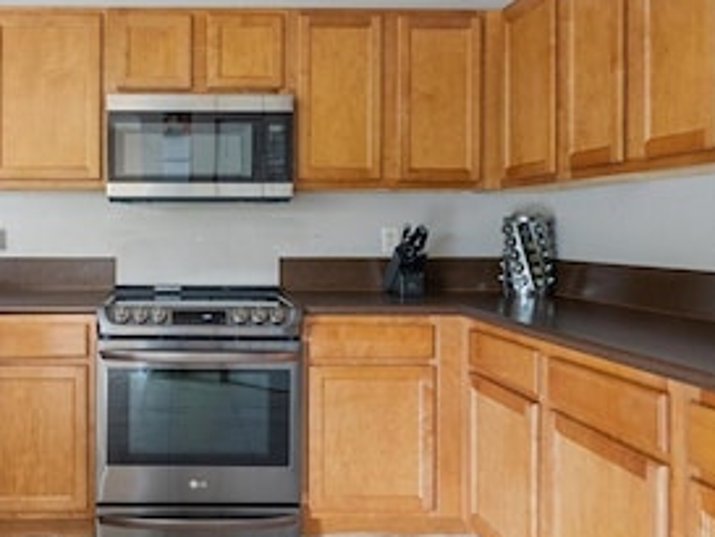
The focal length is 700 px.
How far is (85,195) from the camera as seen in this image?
2.95 m

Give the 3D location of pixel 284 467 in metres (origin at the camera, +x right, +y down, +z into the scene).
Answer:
(-0.29, 0.71, 2.55)

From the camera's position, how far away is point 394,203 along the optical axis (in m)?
3.31

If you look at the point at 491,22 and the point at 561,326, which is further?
the point at 491,22

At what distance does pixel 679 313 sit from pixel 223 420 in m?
1.54

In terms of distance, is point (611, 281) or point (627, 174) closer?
point (627, 174)

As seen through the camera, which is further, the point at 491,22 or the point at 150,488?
the point at 491,22

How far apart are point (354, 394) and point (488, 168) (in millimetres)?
1103

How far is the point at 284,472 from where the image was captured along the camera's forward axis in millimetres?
2552

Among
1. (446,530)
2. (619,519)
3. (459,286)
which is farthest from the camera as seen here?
(459,286)

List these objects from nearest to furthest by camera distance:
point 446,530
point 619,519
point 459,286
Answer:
point 619,519, point 446,530, point 459,286

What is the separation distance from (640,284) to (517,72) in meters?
0.91

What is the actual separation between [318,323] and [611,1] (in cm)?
138

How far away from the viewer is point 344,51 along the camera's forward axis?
2885mm

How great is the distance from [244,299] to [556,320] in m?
1.08

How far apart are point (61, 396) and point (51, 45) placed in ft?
4.53

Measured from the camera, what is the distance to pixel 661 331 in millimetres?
2214

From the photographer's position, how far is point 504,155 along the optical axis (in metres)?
3.06

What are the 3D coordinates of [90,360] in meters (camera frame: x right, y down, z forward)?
(-0.98, 0.34, 2.43)

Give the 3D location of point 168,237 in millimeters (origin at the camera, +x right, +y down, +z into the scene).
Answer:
(-858, -141, 3046)

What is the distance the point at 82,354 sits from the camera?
2428 mm

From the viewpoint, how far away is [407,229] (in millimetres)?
3298

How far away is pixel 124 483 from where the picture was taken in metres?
2.41
